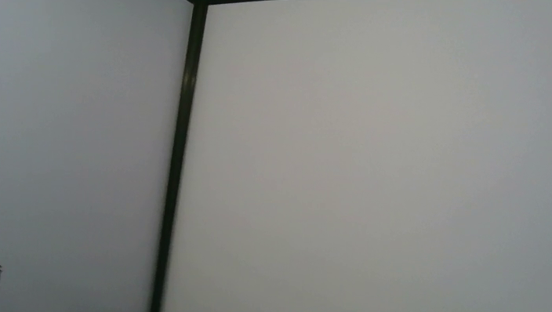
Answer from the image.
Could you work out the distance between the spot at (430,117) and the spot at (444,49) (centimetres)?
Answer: 12
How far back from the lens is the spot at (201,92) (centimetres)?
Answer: 93
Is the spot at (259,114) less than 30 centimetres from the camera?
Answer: no
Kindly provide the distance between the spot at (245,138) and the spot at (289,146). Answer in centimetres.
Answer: 13
